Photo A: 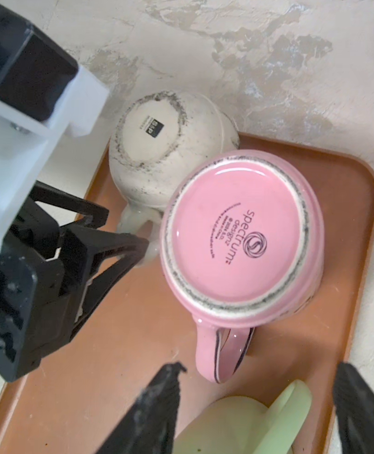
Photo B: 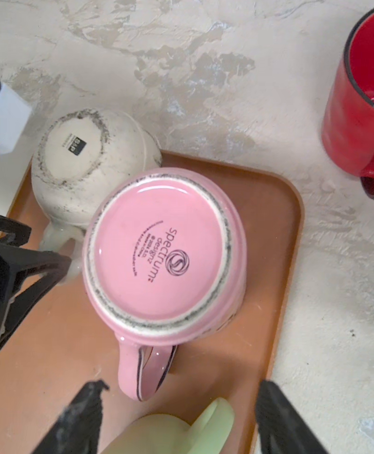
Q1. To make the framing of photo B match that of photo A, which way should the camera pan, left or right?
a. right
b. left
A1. b

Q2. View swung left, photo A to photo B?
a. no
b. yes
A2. a

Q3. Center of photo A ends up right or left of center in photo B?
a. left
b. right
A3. a

